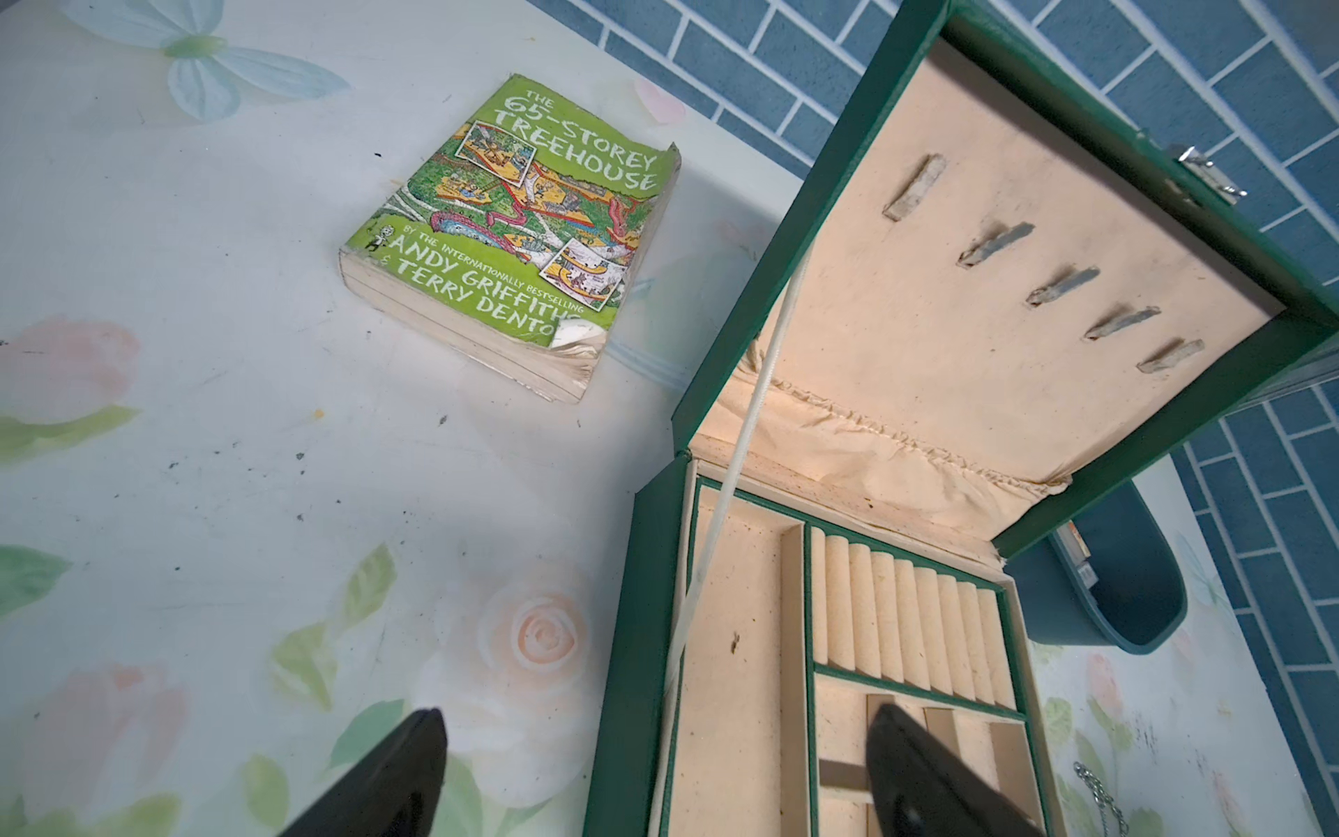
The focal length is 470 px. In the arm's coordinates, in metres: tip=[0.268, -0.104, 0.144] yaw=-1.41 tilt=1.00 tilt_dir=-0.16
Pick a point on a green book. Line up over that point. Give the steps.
Green book: pixel (499, 251)
Going straight down, the gripper lands at: (515, 703)
Offset right in the image ≈ -0.042 m
Offset up in the image ≈ 0.205 m
Image right, in the arm's axes = (cos(yaw), sin(yaw)) = (cos(-1.41), sin(-1.41)) = (0.160, -0.987)
Image up, in the arm's axes = (-sin(yaw), cos(yaw)) = (0.987, 0.160)
Move = offset right × image right + offset up × image up = -0.042 × (0.160, -0.987) + 0.205 × (0.987, 0.160) = (0.196, 0.074) m
Target = tip + move = (0.268, -0.104) + (0.196, 0.074) = (0.464, -0.030) m
Distance to move = √(0.196² + 0.074²) = 0.210 m
Lined up already (within 0.02 m)? 0.210 ≥ 0.02, so no
